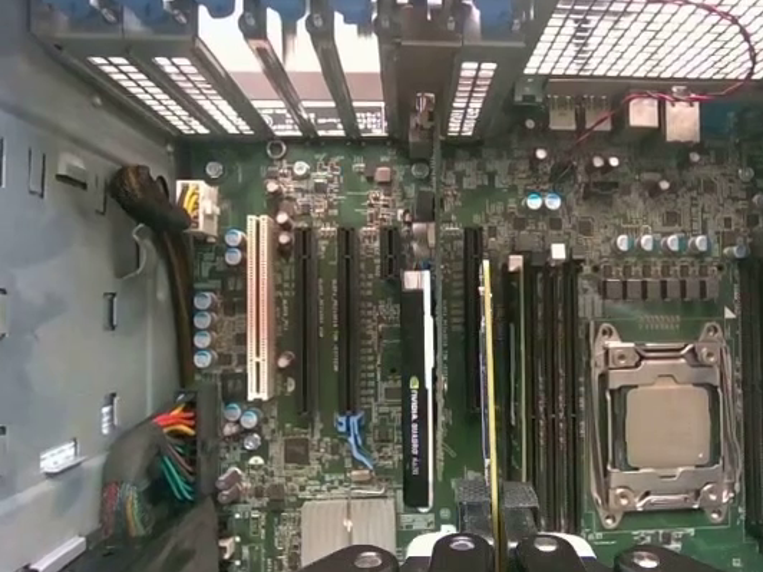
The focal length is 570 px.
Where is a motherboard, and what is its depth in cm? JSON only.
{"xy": [339, 301], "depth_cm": 27.4}
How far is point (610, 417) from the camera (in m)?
0.281
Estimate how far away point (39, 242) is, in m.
0.173
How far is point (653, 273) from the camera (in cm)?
29.1
